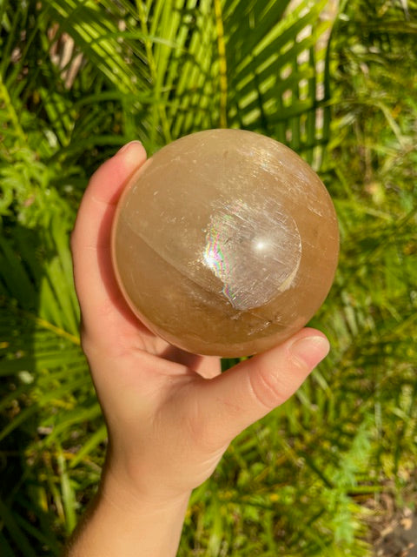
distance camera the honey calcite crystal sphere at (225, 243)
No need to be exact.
35 centimeters.
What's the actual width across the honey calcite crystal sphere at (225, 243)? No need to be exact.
10 centimeters.
